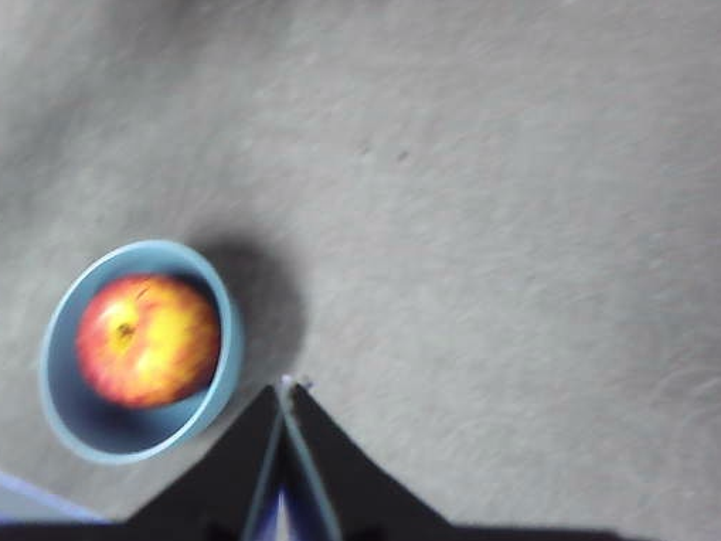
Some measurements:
Q: I'm curious how wide the bowl is. [millimetres] Answer in JSON.
A: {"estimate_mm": 123}
